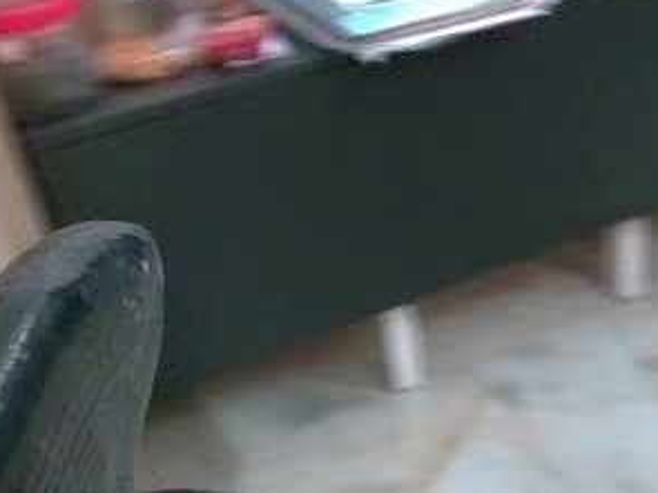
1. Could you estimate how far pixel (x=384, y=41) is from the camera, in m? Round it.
0.89 metres
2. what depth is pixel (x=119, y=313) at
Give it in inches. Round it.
3 inches
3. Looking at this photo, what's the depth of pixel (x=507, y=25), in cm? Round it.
97 centimetres
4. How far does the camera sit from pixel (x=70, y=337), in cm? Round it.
7 centimetres
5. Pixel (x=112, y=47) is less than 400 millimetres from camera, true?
no
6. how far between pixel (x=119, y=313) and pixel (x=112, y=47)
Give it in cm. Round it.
91 centimetres
